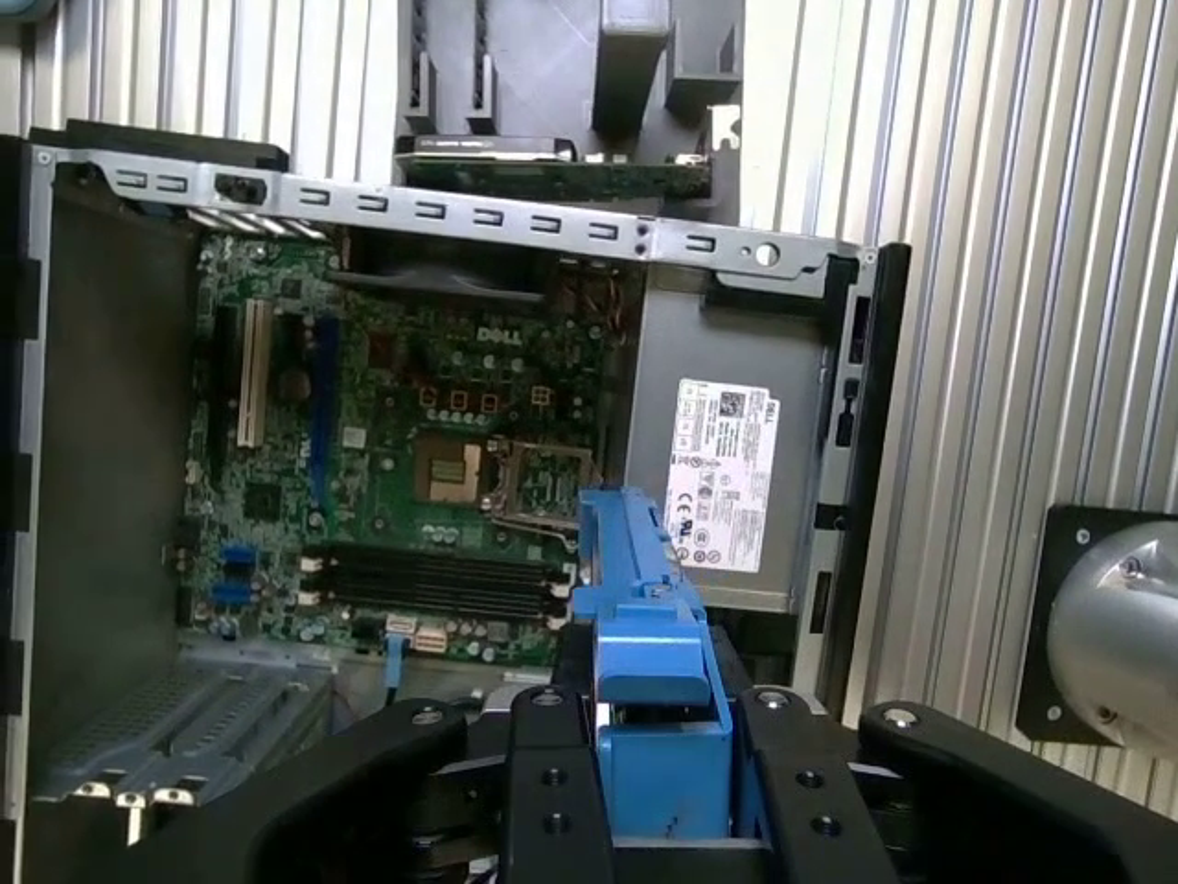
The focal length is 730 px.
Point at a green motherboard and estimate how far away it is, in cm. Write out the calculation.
Location: (394, 452)
Endpoints: (189, 435), (595, 468)
Apparent span = √((595 − 189)² + (468 − 435)²) = 407 px
True span ≈ 24.4 cm
Distance from the camera = focal length × true span / apparent span = 730 × 24.4 / 407 = 43.8 cm
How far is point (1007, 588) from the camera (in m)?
0.478
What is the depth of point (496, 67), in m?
0.428
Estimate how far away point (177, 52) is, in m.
0.428
